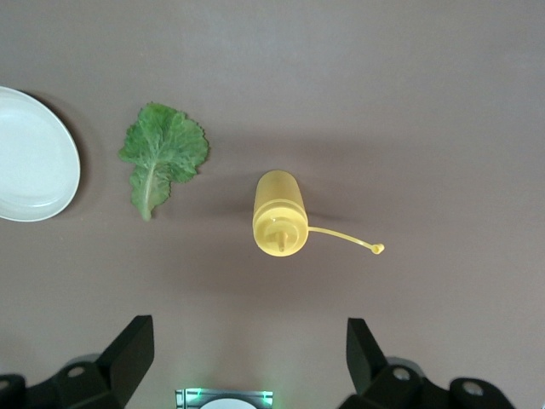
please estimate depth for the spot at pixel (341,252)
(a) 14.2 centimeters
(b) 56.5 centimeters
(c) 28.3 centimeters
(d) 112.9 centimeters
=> (b)
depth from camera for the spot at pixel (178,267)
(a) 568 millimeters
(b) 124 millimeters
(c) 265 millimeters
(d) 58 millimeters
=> (a)
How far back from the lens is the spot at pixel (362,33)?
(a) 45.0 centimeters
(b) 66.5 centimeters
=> (a)
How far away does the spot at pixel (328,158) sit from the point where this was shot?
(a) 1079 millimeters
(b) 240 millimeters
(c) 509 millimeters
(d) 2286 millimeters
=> (c)
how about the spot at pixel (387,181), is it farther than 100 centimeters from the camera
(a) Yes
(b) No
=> (b)
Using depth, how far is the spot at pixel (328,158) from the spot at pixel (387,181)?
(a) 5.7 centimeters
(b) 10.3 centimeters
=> (b)
